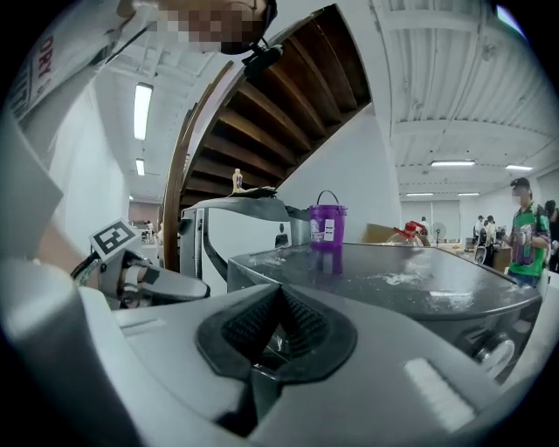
distance camera the purple tub @ (325, 225)
Tell me briefly. Around 503mm.
How far off is point (300, 146) from whoever took this picture? Answer in a sentence. Its depth is about 1542mm.
What's the distance to point (234, 244) from the camera position? Answer in a sentence. Point (234, 244) sits about 556mm away.
Camera-to-point (362, 132) range? Tell me briefly. Close to 1323mm.
